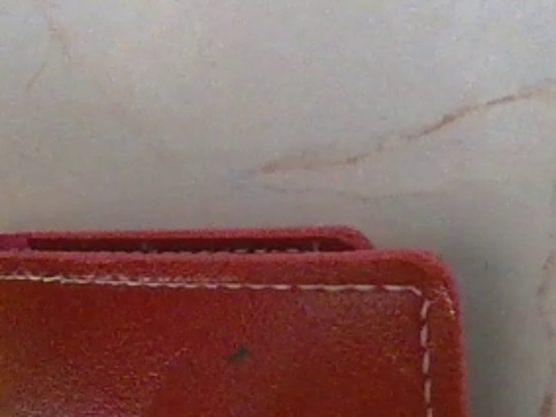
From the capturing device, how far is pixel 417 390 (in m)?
0.08

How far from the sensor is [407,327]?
0.255 ft

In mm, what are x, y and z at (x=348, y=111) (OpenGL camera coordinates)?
(8, 11, -93)

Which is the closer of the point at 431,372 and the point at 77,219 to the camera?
the point at 431,372

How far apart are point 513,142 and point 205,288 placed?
0.04 m

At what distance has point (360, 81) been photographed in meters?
0.09

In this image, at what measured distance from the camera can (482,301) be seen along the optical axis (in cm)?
9.0

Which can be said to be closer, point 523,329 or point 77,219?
point 523,329

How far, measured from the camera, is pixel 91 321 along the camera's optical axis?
0.10 metres

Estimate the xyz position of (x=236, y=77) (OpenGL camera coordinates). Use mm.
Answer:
(-5, 16, -99)

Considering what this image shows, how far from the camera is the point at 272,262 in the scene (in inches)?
3.32

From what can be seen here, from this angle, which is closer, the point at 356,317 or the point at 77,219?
the point at 356,317

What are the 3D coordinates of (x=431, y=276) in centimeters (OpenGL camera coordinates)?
(1.5, -0.7, -7.6)

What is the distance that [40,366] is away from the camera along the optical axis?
0.11 meters

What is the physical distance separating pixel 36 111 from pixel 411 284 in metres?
0.07

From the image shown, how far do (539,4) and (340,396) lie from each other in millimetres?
45

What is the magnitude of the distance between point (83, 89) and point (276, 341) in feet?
0.16

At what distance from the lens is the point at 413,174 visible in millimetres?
90

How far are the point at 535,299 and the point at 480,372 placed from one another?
0.037 feet

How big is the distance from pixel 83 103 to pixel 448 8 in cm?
5.4

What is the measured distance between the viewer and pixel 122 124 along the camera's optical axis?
0.360 feet
